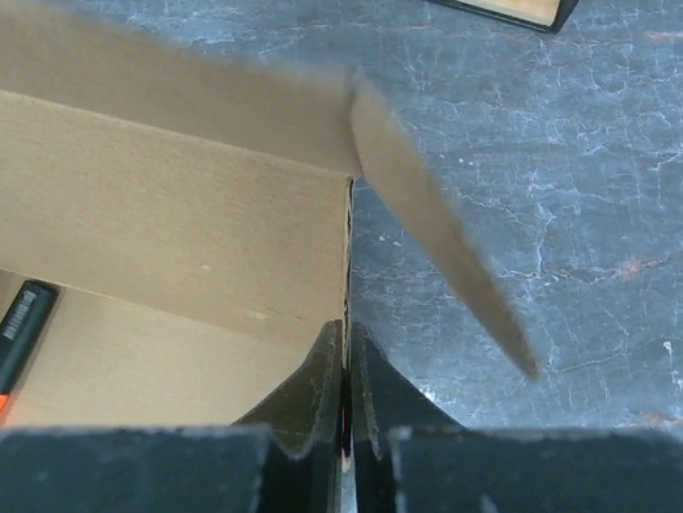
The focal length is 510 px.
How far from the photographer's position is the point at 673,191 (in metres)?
0.342

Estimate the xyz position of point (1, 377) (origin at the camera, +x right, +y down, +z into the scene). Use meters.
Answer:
(-0.219, 0.078, 0.331)

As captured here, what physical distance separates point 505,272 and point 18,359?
32.6 centimetres

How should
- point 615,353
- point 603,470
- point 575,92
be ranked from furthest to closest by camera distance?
1. point 575,92
2. point 615,353
3. point 603,470

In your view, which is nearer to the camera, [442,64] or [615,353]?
[615,353]

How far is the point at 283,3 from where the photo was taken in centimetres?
37.4

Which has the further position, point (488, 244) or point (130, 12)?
point (130, 12)

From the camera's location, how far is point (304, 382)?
98 mm

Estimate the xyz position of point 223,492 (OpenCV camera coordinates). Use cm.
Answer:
(-0.7, 1.4, 3.1)

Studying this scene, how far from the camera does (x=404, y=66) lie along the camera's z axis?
1.192 feet

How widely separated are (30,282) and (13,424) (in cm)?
9.5

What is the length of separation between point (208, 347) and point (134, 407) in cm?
6.2

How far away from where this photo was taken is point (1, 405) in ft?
1.101

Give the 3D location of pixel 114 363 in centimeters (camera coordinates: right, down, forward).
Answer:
(-15.1, 7.1, 34.1)

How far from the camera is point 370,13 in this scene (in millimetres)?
370

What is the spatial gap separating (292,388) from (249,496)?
65mm

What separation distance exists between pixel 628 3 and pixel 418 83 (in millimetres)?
164

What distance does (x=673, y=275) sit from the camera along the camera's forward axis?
0.335 metres

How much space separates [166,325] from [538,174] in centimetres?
27.2

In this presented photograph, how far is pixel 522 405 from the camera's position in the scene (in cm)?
33.0

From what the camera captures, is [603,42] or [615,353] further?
[603,42]

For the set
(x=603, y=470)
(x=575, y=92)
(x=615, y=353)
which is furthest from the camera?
(x=575, y=92)

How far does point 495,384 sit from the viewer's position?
332 mm
